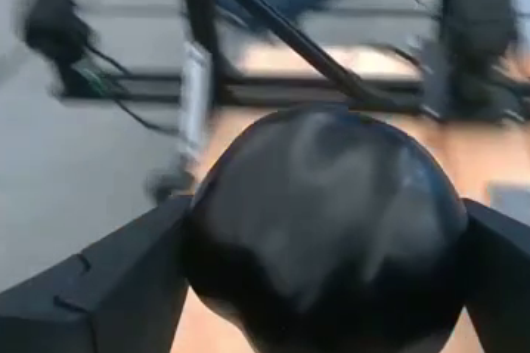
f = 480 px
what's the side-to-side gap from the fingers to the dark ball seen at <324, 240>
0.4 cm left

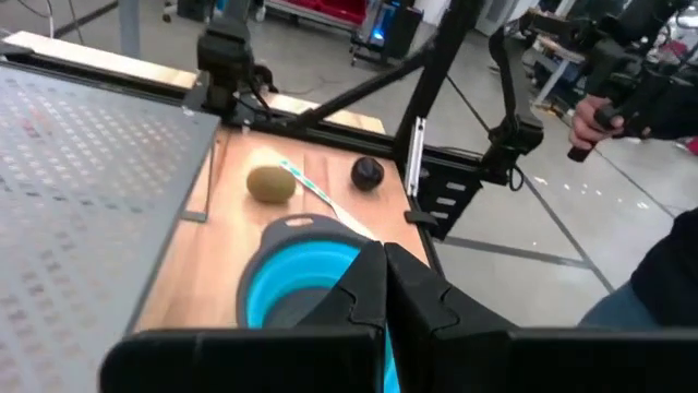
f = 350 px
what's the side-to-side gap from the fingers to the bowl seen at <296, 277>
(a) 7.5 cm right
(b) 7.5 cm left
(b) 7.5 cm left

